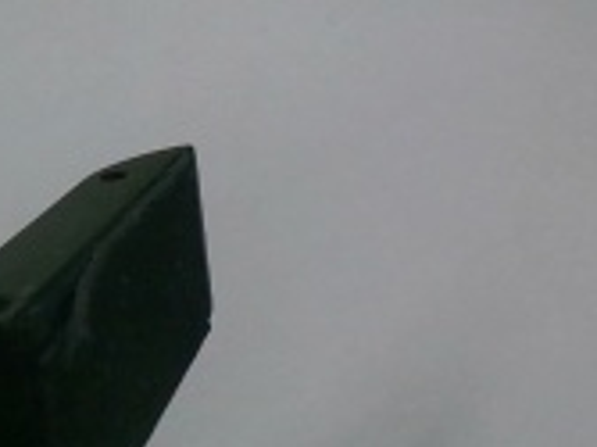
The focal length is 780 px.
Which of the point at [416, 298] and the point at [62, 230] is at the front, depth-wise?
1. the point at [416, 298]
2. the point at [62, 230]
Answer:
2
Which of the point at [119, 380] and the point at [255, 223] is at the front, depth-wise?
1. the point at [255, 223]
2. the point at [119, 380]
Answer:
2
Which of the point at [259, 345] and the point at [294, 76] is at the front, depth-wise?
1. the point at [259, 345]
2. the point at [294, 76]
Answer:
1
